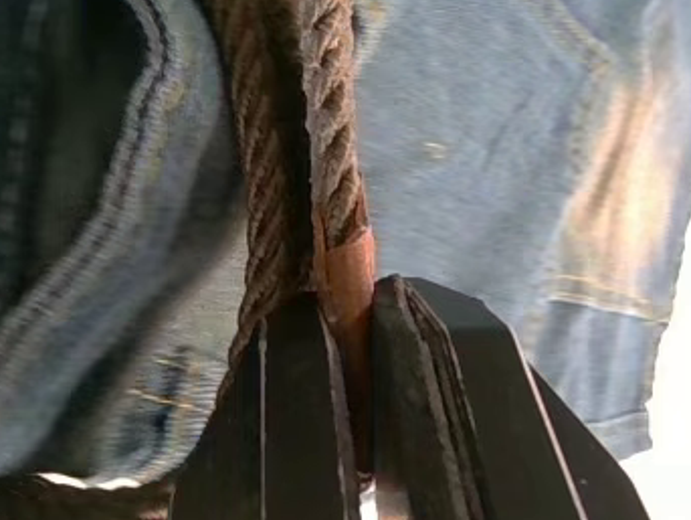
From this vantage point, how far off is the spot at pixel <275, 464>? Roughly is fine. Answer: 64 millimetres
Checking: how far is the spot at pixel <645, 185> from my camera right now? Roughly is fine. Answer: 405 millimetres
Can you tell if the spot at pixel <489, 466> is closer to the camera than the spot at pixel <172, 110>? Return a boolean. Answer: true
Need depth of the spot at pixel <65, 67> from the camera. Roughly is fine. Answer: 114 millimetres
